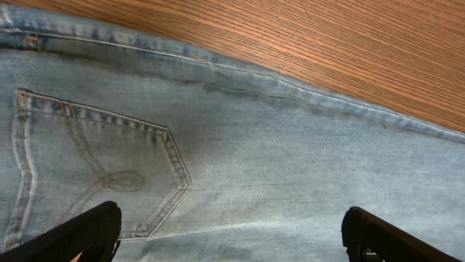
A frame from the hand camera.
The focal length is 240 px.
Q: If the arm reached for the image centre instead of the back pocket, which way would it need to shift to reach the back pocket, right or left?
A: left
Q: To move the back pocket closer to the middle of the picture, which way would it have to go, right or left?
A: right
